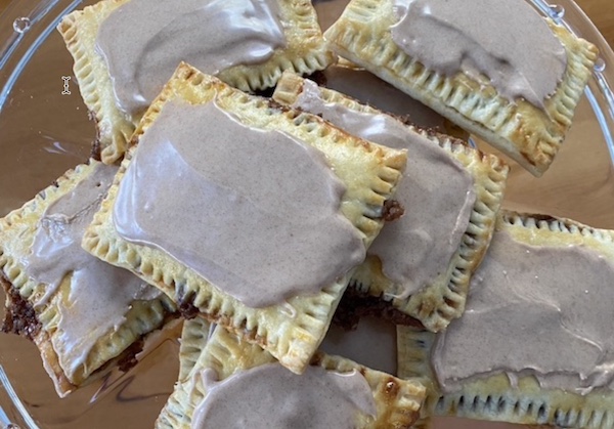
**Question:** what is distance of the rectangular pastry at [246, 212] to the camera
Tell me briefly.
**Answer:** Along the camera's viewing axis, the rectangular pastry at [246, 212] is 40.9 cm out.

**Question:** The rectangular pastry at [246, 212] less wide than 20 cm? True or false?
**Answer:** True.

